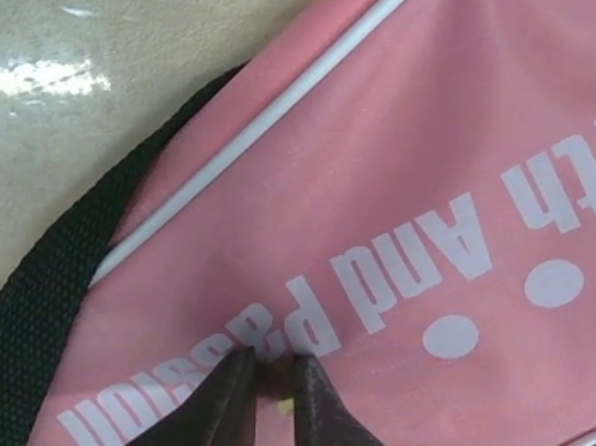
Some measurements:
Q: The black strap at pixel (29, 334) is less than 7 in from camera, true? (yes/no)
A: yes
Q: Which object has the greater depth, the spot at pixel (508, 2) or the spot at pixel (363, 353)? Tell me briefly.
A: The spot at pixel (363, 353) lies farther out.
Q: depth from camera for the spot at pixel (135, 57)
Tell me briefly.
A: I'd say 5.2 in.
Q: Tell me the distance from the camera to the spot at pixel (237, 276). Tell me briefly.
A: Somewhere near 5.6 in.
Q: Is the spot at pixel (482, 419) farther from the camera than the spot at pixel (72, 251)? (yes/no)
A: yes
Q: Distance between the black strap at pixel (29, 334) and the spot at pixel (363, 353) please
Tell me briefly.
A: Just about 2.9 in.
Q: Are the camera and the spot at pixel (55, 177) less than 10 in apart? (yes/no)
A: yes
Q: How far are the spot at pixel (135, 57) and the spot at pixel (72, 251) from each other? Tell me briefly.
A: I get 1.7 in.
